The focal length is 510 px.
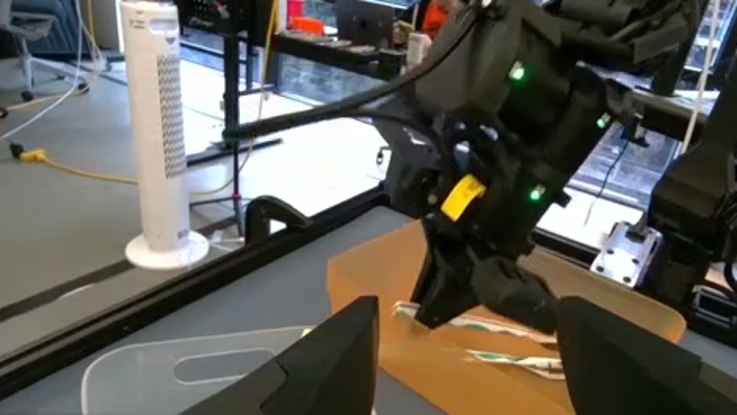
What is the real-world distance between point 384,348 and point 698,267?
1.122 ft

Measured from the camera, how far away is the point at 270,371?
0.232 ft

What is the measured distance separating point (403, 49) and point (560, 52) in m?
2.097

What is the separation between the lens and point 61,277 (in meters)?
1.911

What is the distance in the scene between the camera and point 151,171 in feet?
6.281

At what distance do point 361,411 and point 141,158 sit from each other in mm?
1996

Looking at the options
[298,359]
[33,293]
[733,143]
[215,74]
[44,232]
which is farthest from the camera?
[215,74]

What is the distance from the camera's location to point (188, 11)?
2442 mm

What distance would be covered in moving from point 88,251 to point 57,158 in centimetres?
101.9

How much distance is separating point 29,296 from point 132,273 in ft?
1.034

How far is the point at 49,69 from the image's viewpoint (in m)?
4.033

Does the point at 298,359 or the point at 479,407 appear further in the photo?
the point at 479,407

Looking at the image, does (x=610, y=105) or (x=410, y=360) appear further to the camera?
(x=410, y=360)

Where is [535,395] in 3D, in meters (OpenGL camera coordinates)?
(0.110, -0.124, -0.319)

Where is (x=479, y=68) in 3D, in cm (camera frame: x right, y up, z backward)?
(5.8, 7.2, -26.0)

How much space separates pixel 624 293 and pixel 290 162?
109.57 inches

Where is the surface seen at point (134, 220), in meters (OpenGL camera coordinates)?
(-1.022, -0.058, -2.338)

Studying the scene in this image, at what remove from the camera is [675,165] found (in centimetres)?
48.2

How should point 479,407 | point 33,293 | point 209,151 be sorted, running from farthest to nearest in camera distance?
point 209,151 > point 33,293 > point 479,407

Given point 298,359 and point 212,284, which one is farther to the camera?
point 212,284

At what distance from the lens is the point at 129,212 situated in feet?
7.858

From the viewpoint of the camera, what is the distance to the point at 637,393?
70 mm

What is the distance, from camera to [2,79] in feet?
12.567
